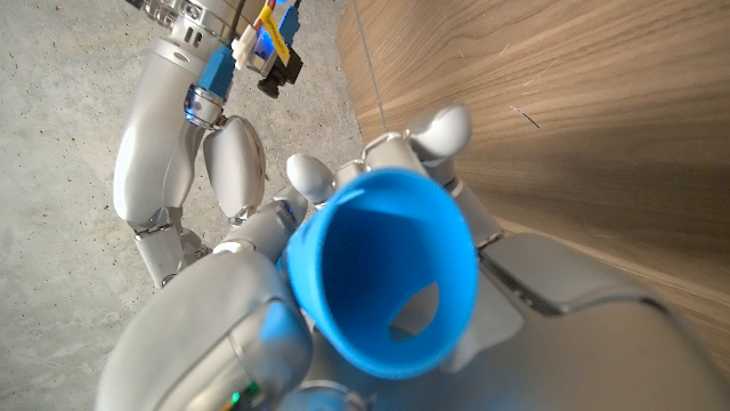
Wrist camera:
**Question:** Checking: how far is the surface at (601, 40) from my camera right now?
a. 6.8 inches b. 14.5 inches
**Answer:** a

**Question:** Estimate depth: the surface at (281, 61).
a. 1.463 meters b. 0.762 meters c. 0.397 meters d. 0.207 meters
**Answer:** d

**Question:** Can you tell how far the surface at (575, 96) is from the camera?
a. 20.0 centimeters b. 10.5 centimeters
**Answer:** a

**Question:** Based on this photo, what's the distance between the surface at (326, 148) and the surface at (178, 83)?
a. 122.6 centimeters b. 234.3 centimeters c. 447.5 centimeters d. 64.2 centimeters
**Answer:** d

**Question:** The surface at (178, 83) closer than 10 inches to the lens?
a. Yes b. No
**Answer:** a

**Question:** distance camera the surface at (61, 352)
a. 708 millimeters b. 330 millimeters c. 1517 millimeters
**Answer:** a

